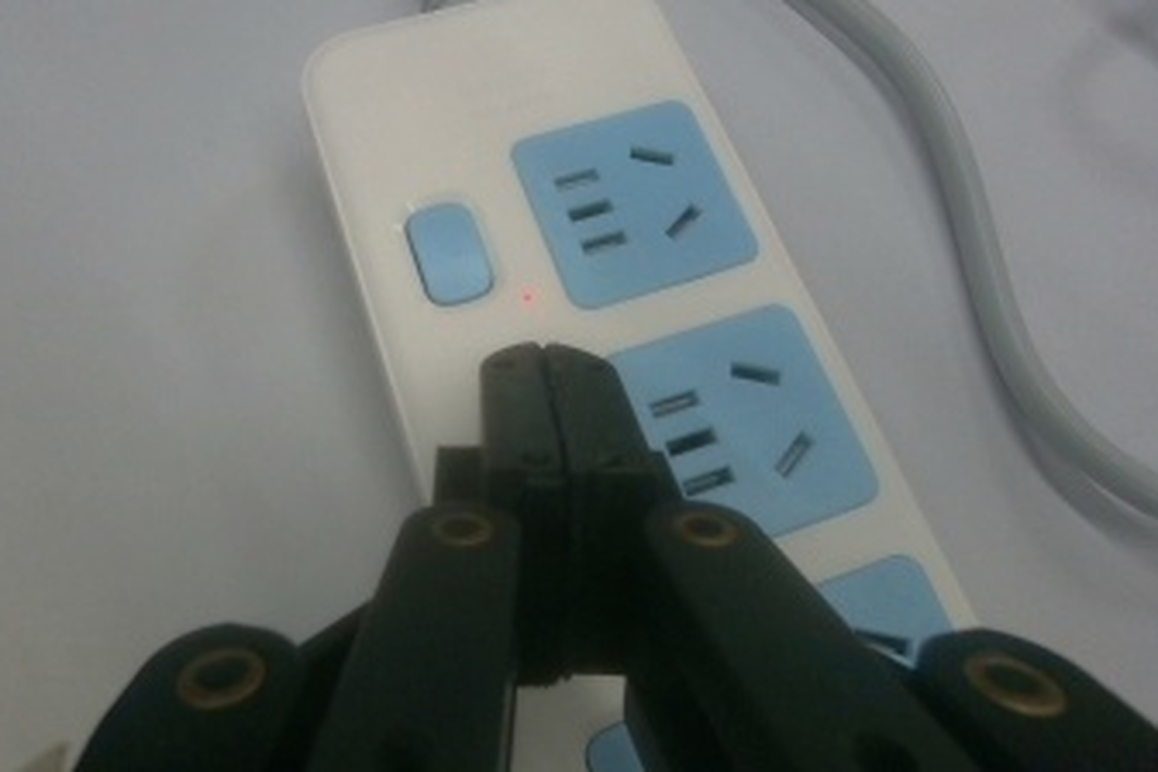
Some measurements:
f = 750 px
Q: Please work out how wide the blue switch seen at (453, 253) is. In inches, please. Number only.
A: 0.4
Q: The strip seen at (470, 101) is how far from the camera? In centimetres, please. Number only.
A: 13.4
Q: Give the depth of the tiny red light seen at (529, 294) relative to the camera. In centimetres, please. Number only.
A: 12.2
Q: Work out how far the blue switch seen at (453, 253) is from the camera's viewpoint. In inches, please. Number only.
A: 4.9
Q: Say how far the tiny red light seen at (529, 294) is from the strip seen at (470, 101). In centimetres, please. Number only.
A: 3.9
